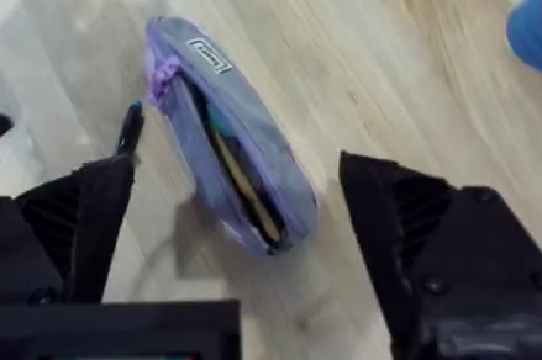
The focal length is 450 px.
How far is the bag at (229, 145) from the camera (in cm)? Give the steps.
Actual size ≈ 21.7 cm
Edge pixels: (164, 17), (284, 250)
Size in pixels = √((284 − 164)² + (250 − 17)²) = 262 px
Depth = focal length × actual size ÷ size in pixels = 450 × 21.7 ÷ 262 = 37.3 cm
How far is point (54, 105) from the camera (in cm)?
43.8
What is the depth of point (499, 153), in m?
0.403
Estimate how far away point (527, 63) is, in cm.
41.1
